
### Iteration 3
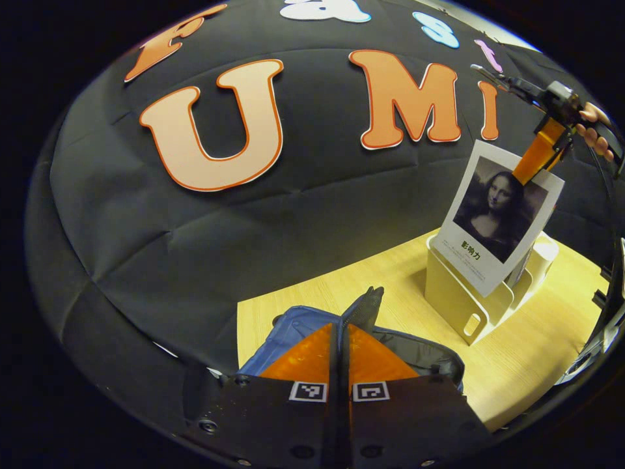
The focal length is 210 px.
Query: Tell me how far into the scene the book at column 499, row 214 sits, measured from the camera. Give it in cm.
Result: 23.4
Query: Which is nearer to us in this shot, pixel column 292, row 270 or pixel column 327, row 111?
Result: pixel column 327, row 111

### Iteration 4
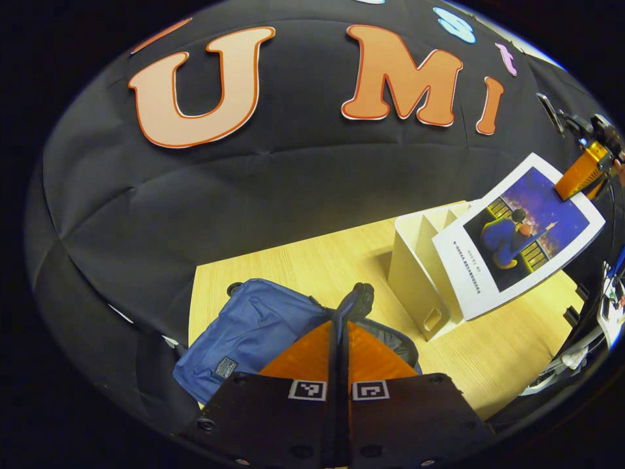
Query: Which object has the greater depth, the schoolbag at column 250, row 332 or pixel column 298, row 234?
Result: pixel column 298, row 234
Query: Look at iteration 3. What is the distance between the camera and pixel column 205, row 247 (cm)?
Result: 51.4
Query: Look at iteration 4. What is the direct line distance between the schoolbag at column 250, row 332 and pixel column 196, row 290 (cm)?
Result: 33.7
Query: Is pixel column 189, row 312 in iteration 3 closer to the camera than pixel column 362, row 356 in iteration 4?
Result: nope
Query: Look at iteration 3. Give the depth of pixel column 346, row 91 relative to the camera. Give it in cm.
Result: 34.0
